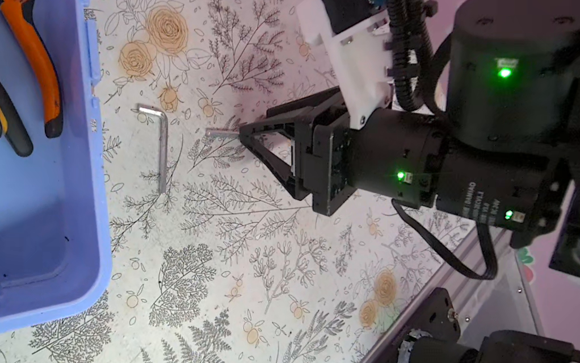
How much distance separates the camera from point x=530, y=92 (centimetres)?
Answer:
20.2
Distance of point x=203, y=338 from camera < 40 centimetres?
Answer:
yes
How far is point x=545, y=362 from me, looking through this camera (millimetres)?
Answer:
386
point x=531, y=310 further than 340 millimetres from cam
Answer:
yes
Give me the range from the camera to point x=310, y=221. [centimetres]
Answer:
40.7
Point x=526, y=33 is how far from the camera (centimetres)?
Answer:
19.4
